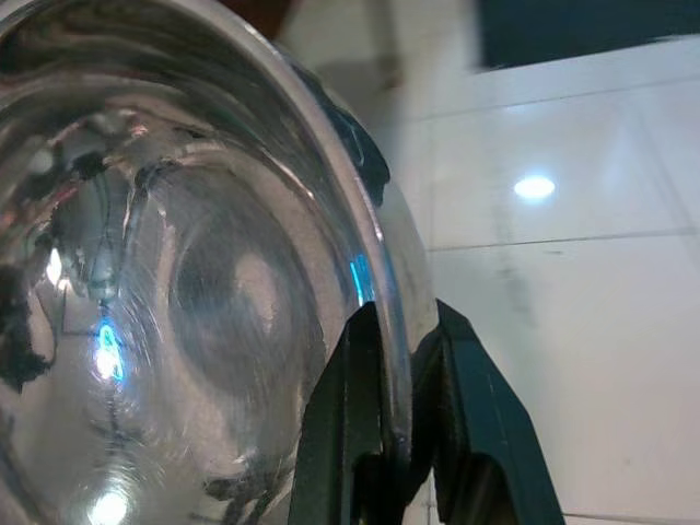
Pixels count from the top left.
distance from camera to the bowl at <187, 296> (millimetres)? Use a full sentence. The z-distance from the camera to the bowl at <187, 296> is 137 millimetres.
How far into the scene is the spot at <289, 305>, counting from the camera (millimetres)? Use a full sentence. Measured from the camera, the spot at <289, 305> is 123 millimetres away.
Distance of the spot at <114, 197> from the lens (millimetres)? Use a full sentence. Measured from the camera, the spot at <114, 197> is 147 millimetres away.
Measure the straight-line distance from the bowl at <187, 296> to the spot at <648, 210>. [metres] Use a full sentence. The direct distance between the bowl at <187, 296> and the spot at <648, 210> works out to 1.064 metres.
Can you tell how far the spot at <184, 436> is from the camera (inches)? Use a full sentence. The spot at <184, 436> lies at roughly 5.3 inches from the camera.
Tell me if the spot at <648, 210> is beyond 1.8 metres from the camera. Nope
